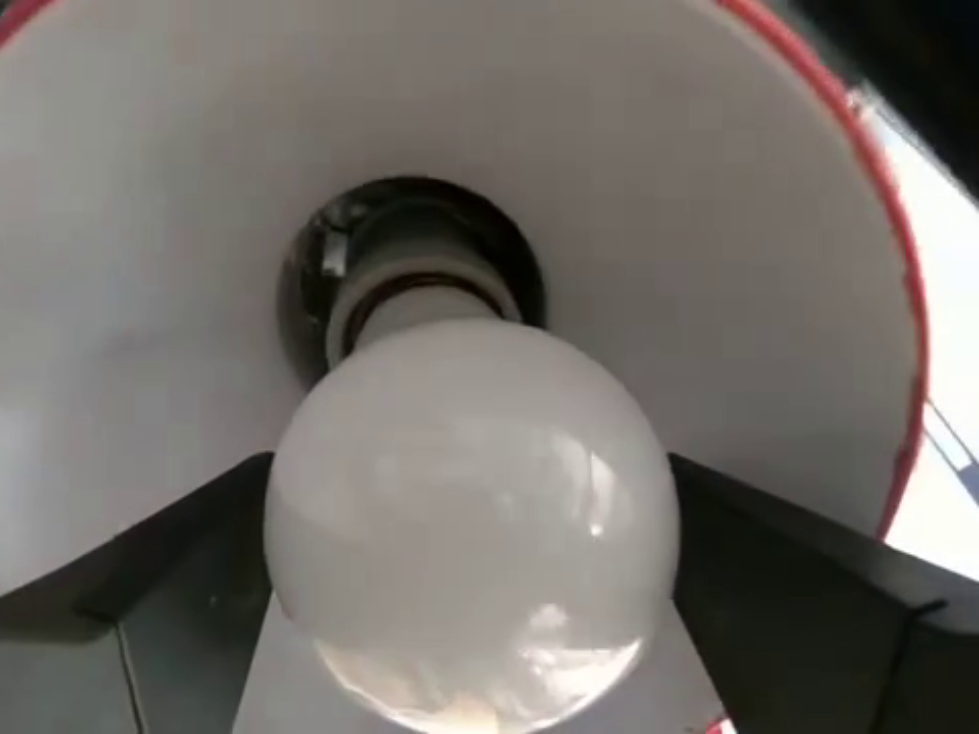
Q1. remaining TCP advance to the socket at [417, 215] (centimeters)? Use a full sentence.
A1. In the gripper's forward direction, the gap from the tips to the socket at [417, 215] measures 2.3 centimeters.

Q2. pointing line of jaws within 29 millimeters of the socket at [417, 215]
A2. no

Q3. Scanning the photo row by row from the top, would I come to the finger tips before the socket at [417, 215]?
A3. No.

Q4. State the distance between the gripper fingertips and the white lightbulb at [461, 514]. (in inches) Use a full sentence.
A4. Measured at the fingertips, my distance to the white lightbulb at [461, 514] is 1.3 inches.

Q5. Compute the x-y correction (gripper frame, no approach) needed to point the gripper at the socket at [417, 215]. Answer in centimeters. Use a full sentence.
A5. To center the socket at [417, 215] on the tool axis, the gripper moves 0.9 centimeters to the left and 4.0 centimeters up.

